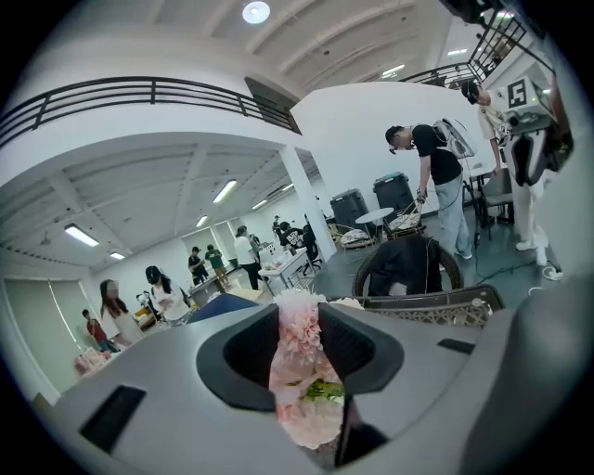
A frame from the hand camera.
distance from camera to point <295, 282>	2.58 m
real distance point <295, 282> to point <176, 173>	2.97 m
point <376, 116> observed depth	2.11 m
point <264, 225> z distance from camera	5.80 m
depth gap point <176, 173> vs point <213, 118>	0.60 m
distance from camera to point <355, 216>	2.48 m
point <182, 187> distance to camera	2.41 m
